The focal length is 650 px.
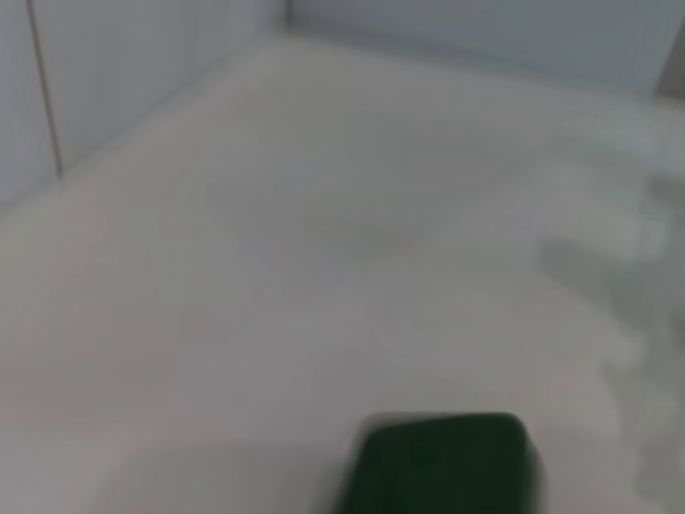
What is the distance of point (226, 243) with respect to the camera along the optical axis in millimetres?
506

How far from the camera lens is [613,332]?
0.460 meters

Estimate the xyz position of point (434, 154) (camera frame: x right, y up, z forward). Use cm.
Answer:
(9.5, 10.1, 62.8)

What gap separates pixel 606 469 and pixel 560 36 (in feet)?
1.705

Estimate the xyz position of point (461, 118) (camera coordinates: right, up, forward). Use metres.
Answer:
(0.133, 0.150, 0.691)

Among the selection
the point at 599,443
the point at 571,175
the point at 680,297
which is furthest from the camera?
the point at 571,175

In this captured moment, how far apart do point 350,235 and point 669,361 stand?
244mm

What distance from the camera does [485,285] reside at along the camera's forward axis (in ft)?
1.605

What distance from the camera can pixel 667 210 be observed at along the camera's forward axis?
580 mm

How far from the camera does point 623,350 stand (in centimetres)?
44.8

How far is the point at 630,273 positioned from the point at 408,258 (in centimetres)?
17.2

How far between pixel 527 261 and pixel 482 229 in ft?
0.158

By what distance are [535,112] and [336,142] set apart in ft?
0.766

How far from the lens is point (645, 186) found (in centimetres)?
60.7

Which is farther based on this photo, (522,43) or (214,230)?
(522,43)

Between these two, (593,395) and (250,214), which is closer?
(593,395)

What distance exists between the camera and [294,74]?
2.461ft

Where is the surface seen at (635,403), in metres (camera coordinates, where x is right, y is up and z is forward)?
(0.189, -0.090, 0.415)

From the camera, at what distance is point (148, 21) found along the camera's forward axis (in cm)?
58.6

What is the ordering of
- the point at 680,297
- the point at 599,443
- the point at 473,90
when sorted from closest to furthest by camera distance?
1. the point at 599,443
2. the point at 680,297
3. the point at 473,90

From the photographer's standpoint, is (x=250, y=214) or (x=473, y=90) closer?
(x=250, y=214)

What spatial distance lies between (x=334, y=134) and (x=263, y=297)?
0.795 ft

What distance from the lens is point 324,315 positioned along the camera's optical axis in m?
0.454
